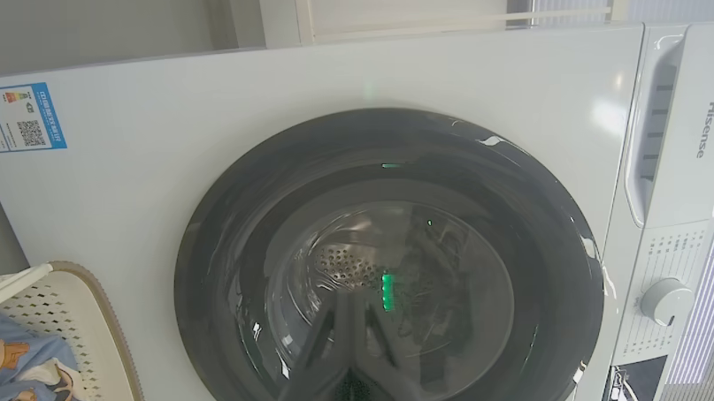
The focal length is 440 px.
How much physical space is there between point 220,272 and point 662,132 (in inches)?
17.91

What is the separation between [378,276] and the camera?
0.526 meters

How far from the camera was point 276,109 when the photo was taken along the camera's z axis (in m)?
0.419

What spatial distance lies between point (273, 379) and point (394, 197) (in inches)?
10.72

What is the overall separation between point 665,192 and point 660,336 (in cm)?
18.6

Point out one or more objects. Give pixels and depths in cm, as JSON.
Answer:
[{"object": "control dial", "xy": [665, 299], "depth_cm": 45.4}]

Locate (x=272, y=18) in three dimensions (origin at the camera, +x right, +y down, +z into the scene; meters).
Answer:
(-0.222, -0.477, 1.166)

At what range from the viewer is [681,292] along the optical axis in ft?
1.477

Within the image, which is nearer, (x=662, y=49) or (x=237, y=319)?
(x=662, y=49)

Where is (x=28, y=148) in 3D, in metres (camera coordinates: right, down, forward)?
(-0.342, -0.054, 0.455)

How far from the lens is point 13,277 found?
0.378m

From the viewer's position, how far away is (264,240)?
0.467 meters

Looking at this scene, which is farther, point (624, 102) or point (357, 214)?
point (357, 214)

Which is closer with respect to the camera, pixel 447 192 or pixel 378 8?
pixel 447 192

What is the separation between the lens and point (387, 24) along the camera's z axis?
3.850ft

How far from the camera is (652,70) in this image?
37.9cm

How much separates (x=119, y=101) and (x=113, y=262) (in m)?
0.190

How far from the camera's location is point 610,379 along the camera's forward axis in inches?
20.47
